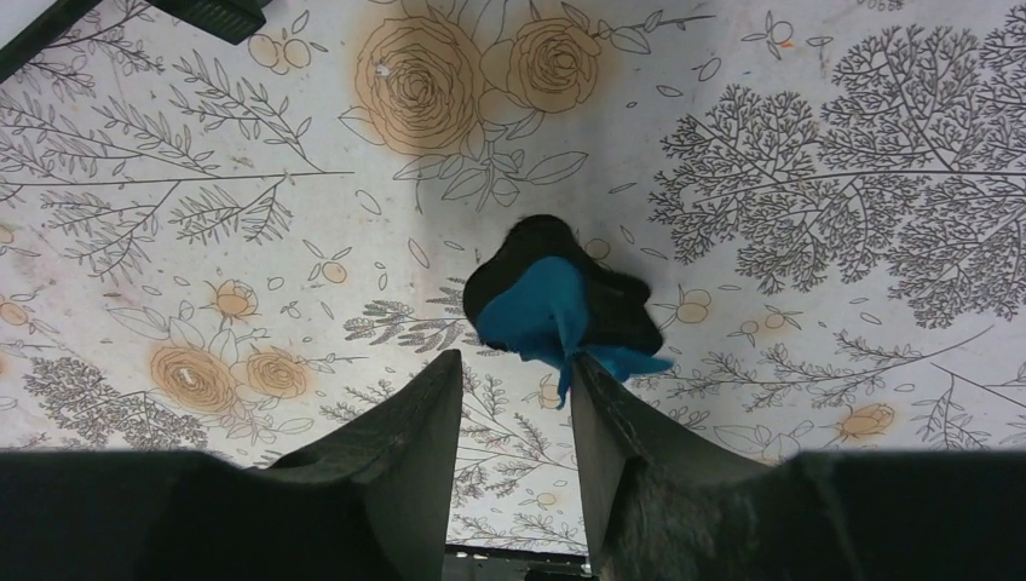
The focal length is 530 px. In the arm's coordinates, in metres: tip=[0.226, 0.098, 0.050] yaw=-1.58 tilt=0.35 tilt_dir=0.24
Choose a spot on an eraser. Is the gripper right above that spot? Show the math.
Eraser: at (557, 303)
Spot straight below the gripper: (515, 354)
Gap right in the picture ≈ 0.012 m
Gap up in the picture ≈ 0.016 m
Picture right, in the arm's axes = (cos(yaw), sin(yaw)) = (cos(-1.58), sin(-1.58)) = (-0.009, -1.000)
Picture up, in the arm's axes = (-sin(yaw), cos(yaw)) = (1.000, -0.009)
Move = gap right × picture right + gap up × picture up = 0.012 × (-0.009, -1.000) + 0.016 × (1.000, -0.009) = (0.016, -0.012) m
Goal = tip + move = (0.226, 0.098) + (0.016, -0.012) = (0.242, 0.086) m
Distance to move = √(0.016² + (-0.012)²) = 0.02000 m
Lined up (within 0.02 m)? 0.02000 ≥ 0.02, so no
